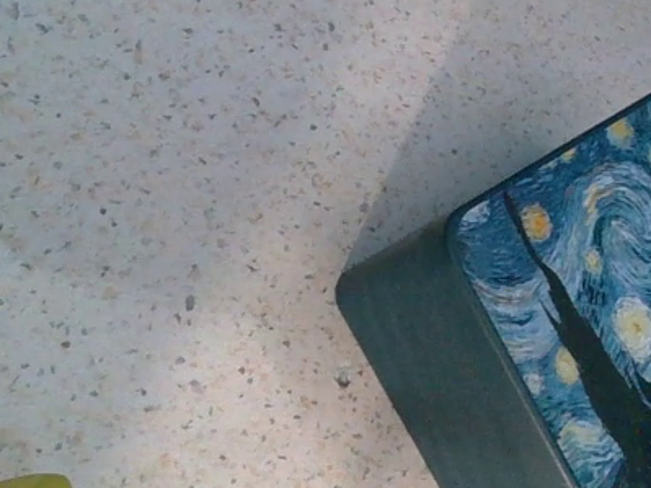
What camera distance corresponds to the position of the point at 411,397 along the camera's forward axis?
232 millimetres

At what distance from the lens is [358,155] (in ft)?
0.897

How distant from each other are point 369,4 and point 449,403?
0.622 ft

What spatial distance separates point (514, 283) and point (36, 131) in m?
0.161

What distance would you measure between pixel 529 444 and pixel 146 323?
0.424 ft

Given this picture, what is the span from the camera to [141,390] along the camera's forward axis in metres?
0.207

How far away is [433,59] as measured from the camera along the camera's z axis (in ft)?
1.022

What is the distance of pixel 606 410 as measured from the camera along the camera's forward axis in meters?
0.196

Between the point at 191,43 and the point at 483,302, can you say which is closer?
the point at 483,302

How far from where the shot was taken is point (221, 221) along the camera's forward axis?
0.236 meters

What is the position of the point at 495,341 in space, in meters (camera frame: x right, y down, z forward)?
(0.050, 0.029, 0.184)

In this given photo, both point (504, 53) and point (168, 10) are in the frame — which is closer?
point (168, 10)

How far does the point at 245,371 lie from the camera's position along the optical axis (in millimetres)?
224

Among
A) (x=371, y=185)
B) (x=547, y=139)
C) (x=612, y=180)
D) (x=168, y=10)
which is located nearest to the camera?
(x=612, y=180)

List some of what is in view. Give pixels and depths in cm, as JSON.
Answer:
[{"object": "tin", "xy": [620, 328], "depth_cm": 21.0}]

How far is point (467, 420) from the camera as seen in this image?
210 mm

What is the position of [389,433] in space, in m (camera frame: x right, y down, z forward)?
(0.025, 0.074, 0.242)

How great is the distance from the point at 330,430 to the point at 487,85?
194 mm
